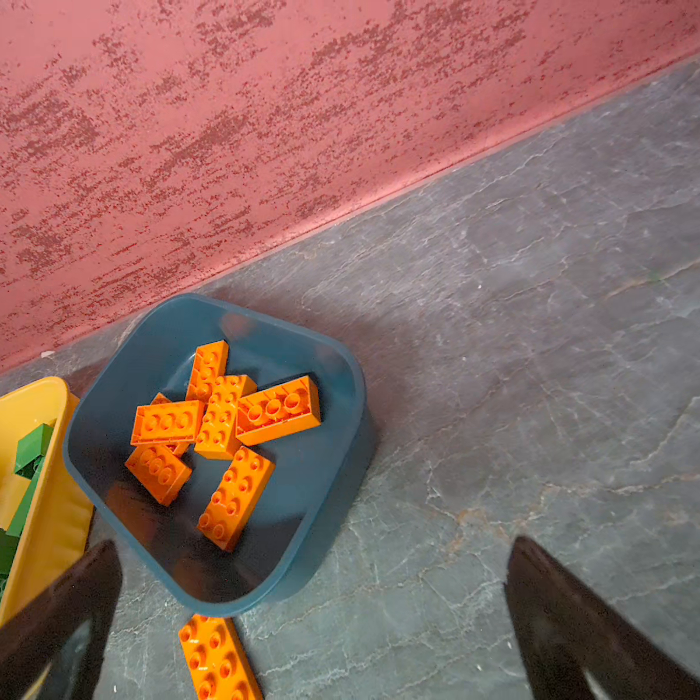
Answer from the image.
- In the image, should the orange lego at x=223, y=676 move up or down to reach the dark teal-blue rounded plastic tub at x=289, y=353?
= up
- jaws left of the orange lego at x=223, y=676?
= Nope
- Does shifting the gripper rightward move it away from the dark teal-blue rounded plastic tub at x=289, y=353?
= Yep
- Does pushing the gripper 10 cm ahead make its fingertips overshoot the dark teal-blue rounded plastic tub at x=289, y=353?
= Nope
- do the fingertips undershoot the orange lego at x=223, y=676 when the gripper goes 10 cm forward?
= Nope
